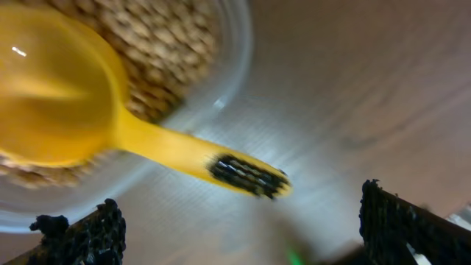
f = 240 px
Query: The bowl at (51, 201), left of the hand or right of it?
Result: Left, I think.
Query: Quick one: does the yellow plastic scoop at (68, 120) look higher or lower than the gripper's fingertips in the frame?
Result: The yellow plastic scoop at (68, 120) is higher in the frame.
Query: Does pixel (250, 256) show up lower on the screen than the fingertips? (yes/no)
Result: Yes.
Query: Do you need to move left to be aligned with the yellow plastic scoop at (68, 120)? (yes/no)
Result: yes
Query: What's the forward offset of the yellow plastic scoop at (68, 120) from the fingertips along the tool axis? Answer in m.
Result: It's 0.037 meters.
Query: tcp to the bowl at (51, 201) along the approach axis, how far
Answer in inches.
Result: Roughly 0.9 inches.
